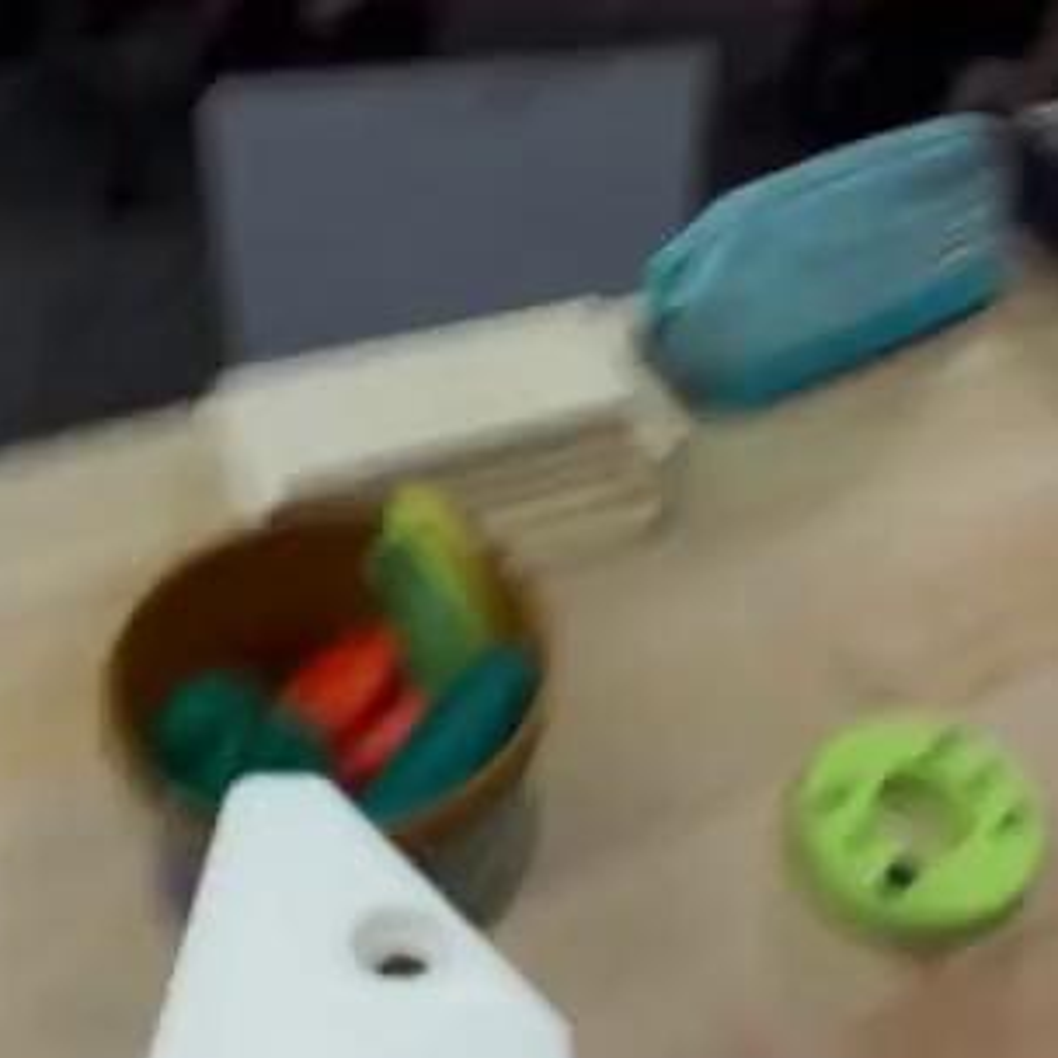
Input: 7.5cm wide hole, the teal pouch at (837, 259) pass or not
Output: Nope
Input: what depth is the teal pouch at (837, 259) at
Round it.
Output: Depth: 64cm.
